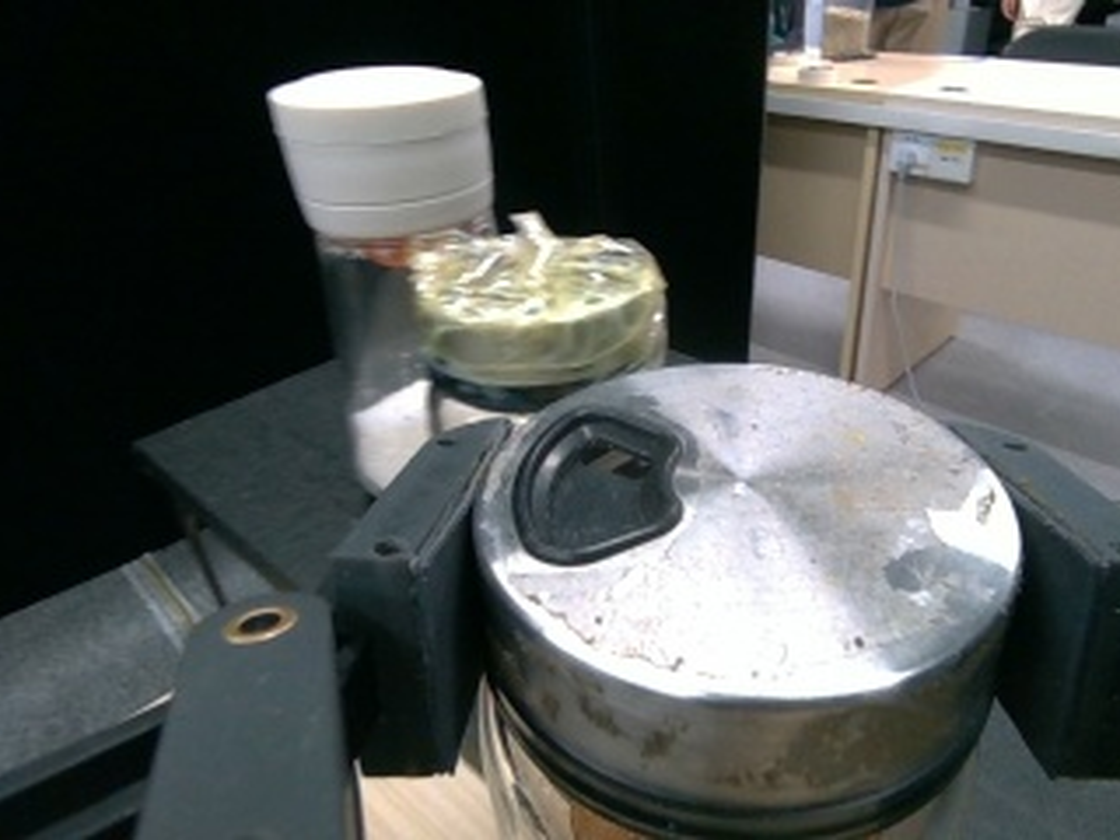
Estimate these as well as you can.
An arm moving in from the image's right side grabs the first object it reaches horizontally. Which is it, the yellowish lid at column 537, row 306 or the dented silver metal lid at column 754, row 526?
Answer:
The dented silver metal lid
Would the dented silver metal lid at column 754, row 526 need a longer hook than the yellowish lid at column 537, row 306 to pull it in to the camera?
Answer:
No
Raising the minimum range of a depth filter until one of the yellowish lid at column 537, row 306 or the dented silver metal lid at column 754, row 526 is dropped, which goes first?
Answer:
The dented silver metal lid
If the yellowish lid at column 537, row 306's image x-coordinate (increasing rightward) were mistakenly reported using the dented silver metal lid at column 754, row 526's, would the value be too large or too small?
Answer:
Too large
